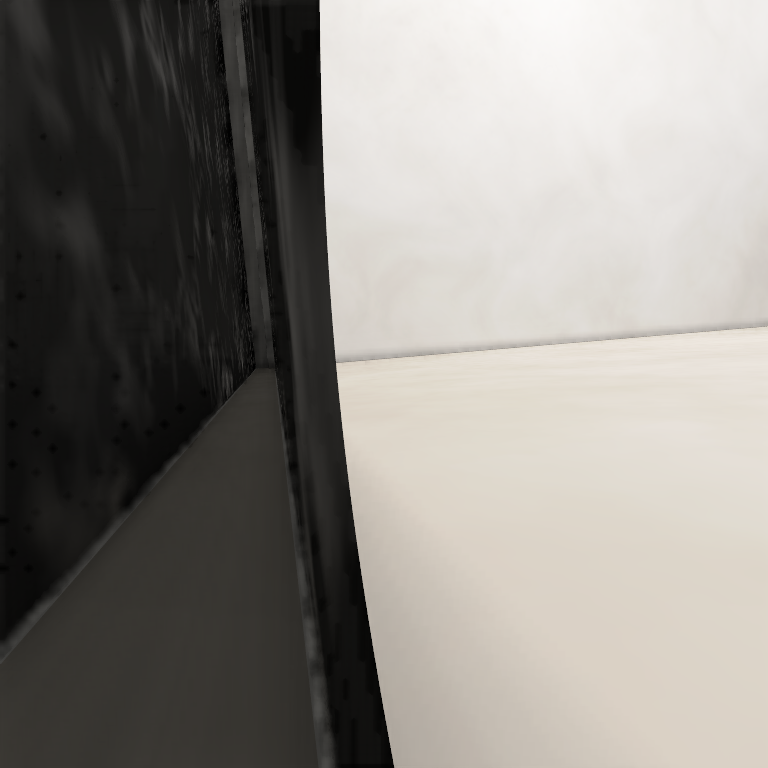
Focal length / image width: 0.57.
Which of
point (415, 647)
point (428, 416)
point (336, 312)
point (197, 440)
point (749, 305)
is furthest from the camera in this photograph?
point (749, 305)

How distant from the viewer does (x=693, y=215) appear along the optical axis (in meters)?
1.706

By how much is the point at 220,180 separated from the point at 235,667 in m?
0.819

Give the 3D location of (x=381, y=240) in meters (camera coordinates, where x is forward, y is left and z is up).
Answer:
(1.432, 0.008, 0.453)

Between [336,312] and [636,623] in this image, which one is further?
[336,312]

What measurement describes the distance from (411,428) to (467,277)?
1311mm

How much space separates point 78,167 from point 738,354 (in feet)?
2.526

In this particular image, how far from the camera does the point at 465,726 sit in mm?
64

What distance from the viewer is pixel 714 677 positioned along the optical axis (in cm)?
7.0

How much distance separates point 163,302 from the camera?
0.257 metres

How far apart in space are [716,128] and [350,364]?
5.517 feet

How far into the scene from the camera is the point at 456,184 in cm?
147.7

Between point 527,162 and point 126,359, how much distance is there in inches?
64.78

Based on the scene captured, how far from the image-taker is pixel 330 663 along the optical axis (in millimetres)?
45

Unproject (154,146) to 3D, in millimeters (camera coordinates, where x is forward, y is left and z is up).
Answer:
(274, 139, 143)

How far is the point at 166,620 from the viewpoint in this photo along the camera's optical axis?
0.096 metres

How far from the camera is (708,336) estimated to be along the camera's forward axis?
130.1 centimetres

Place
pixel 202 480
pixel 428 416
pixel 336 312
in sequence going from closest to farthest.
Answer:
pixel 202 480 < pixel 428 416 < pixel 336 312

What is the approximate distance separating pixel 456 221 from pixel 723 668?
5.049 ft

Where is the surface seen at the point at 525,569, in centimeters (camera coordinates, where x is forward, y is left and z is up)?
(10.5, -3.3, -4.3)

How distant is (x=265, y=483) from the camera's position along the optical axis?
189 millimetres

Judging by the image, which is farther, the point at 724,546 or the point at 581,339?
the point at 581,339

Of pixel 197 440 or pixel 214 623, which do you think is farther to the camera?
pixel 197 440
